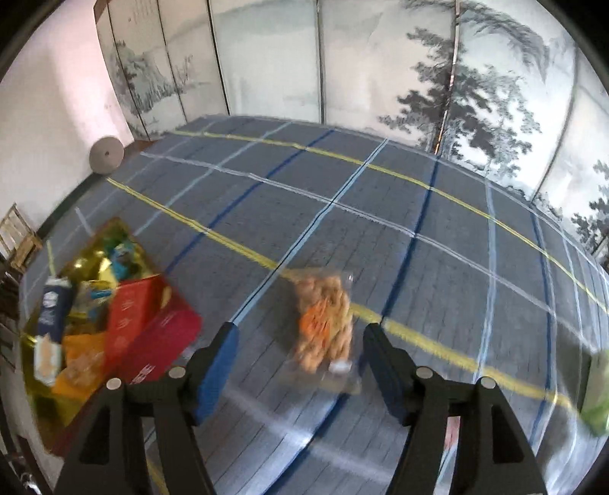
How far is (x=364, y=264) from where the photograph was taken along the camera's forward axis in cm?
21.5

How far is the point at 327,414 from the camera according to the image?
5.51 inches

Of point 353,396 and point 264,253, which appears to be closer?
point 353,396

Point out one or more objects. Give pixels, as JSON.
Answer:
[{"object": "green packet", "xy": [598, 396]}]

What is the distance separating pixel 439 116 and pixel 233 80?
91.9 cm

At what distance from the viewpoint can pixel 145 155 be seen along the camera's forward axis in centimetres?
44.1

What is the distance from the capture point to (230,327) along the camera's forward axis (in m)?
0.103

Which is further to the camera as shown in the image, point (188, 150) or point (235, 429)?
point (188, 150)

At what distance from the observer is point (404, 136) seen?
72.8cm

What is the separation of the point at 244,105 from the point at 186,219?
0.994 meters

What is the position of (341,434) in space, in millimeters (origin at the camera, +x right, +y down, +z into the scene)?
(29, 119, 130)

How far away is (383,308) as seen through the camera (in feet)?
0.613

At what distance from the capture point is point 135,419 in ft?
0.164

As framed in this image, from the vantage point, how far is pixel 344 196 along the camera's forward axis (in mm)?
276

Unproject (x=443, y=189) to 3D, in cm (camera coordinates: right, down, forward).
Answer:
(20.9, -10.7, 28.3)

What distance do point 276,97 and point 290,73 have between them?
0.470 feet

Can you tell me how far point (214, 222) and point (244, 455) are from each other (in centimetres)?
24.0

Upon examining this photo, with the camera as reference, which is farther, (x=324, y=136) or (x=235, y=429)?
(x=324, y=136)
